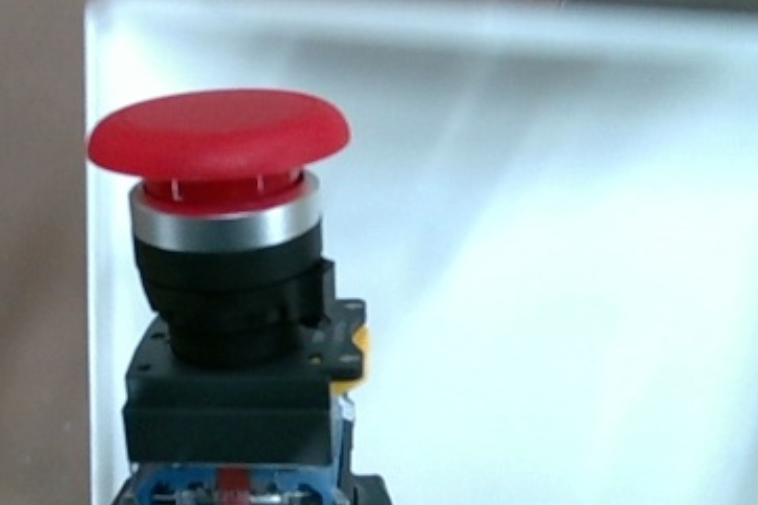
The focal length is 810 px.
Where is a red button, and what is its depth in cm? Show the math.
Location: (210, 151)
Opposite edges: (95, 161), (346, 140)
Size in the image = sqrt((346 - 95)^2 + (161 - 140)^2) = 252 px
Physical size ≈ 3.8 cm
Distance = focal length * physical size / size in the image = 810 * 3.8 / 252 = 12.2 cm
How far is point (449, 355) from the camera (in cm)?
30.7
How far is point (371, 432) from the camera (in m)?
0.317
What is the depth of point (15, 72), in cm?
33.0
